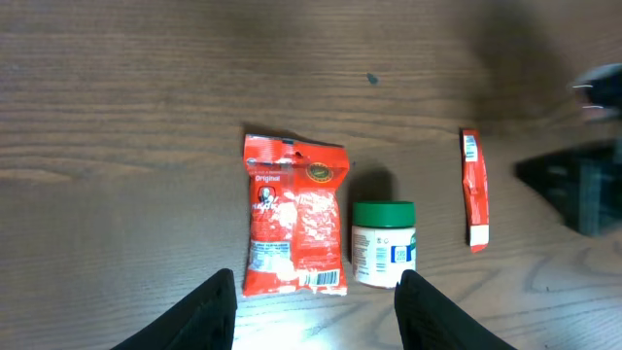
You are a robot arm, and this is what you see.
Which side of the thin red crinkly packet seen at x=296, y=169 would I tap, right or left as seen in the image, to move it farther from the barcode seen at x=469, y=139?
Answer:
right
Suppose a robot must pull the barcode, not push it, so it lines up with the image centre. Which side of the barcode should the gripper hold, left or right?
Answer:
left
